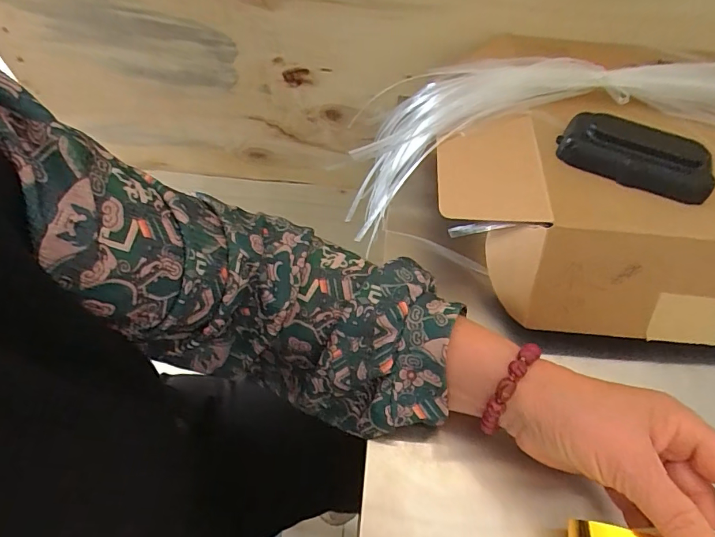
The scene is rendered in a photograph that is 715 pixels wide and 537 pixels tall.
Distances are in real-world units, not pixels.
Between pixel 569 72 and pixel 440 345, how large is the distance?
0.860 feet

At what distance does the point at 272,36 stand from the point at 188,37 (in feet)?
0.30

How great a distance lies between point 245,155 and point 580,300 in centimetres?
48.3

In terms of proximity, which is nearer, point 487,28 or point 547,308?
point 547,308

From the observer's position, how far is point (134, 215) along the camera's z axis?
0.23m

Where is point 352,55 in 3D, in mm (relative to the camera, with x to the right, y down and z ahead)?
(-5, -233, 494)

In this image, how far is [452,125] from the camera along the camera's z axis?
398 mm

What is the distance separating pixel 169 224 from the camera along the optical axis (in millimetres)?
248

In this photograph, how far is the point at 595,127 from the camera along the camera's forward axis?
32.9 cm

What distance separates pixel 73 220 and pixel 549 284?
0.29 metres

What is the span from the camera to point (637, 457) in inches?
8.90

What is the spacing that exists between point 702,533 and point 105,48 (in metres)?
0.65

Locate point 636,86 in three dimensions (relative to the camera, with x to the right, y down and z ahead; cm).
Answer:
(23.6, -15.3, 37.0)

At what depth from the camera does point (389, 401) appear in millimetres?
293

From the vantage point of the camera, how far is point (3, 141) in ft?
0.58

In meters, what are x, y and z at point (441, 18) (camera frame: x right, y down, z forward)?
(0.083, -0.245, 0.440)

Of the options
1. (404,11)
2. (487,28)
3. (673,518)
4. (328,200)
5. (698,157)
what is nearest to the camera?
(673,518)

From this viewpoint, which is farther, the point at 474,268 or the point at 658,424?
the point at 474,268

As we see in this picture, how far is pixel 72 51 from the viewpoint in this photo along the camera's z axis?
1.691 feet

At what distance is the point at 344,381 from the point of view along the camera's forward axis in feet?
0.98

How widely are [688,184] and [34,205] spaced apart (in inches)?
15.36

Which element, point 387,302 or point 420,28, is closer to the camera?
point 387,302

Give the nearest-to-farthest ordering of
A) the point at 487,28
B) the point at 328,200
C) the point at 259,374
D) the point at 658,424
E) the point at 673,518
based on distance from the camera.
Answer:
the point at 673,518
the point at 658,424
the point at 259,374
the point at 487,28
the point at 328,200
